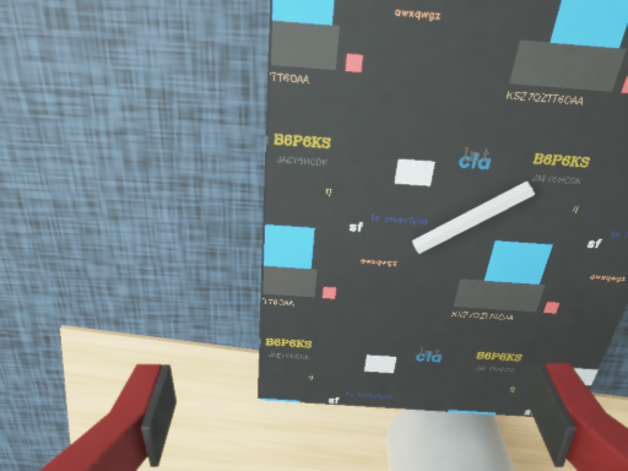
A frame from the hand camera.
Can you tell how far the book at (420,158) is from the camera?
A: 0.13m B: 0.19m C: 0.08m
Answer: B
From this vantage point, how far off is the surface at (508,136)?
A: 0.19m B: 0.09m
Answer: A
Depth check: is the surface at (356,378) in front of the surface at (405,145) from the camera's point of view?
A: No B: Yes
Answer: A
what is distance of the surface at (362,393) to the camera
A: 0.35m B: 0.17m C: 0.12m D: 0.25m
Answer: D
In terms of distance to the camera, which is greater: the surface at (117,48) or the surface at (142,244)?
A: the surface at (117,48) B: the surface at (142,244)
Answer: B
